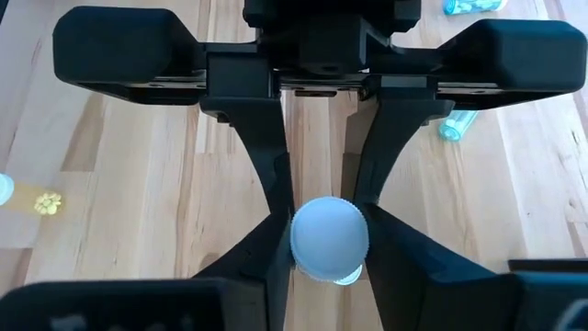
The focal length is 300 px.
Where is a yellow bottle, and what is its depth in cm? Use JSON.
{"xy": [25, 198], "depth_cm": 23.4}
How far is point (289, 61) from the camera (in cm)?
11.2
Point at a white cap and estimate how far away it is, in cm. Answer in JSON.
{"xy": [329, 238], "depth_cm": 9.3}
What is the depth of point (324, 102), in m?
0.30
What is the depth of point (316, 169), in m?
0.28
